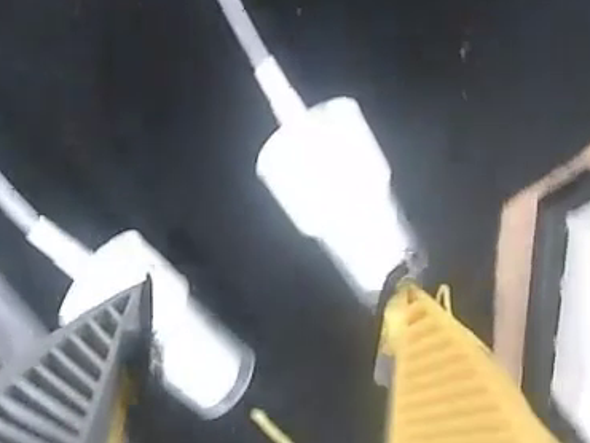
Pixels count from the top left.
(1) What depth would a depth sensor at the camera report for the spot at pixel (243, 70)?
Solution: 16.2 cm.
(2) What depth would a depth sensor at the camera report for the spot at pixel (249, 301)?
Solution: 18.2 cm.
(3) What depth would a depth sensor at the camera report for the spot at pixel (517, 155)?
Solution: 17.8 cm.
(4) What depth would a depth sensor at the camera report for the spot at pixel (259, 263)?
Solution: 17.8 cm.
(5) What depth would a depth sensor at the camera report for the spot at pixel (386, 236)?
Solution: 17.5 cm.
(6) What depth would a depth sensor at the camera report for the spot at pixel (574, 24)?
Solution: 17.0 cm.
